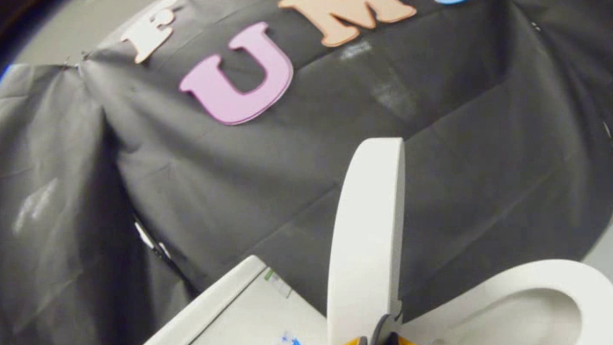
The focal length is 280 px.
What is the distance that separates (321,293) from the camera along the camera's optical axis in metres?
0.668

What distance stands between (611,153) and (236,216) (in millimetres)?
1327

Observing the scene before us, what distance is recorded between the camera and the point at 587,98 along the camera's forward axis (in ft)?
2.060

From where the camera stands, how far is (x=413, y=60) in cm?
69.9

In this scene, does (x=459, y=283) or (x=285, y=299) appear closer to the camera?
(x=285, y=299)

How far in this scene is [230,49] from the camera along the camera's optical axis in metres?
0.754

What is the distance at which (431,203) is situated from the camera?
2.168ft

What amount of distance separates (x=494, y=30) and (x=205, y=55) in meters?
0.905

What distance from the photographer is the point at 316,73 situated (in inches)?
28.53

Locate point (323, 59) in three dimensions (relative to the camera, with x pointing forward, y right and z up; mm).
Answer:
(722, 25, 359)

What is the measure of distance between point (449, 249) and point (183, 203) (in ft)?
2.402

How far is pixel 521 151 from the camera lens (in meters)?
0.651

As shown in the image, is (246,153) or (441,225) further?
(246,153)

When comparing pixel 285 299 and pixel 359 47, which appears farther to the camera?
pixel 359 47

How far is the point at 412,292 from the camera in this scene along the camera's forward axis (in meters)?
0.639

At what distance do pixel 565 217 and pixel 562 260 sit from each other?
54.4cm

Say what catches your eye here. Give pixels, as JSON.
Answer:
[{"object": "white oval plastic toilet lid", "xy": [367, 241]}]

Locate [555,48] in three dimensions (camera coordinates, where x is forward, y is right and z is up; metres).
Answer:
(0.657, 0.838, 0.633)
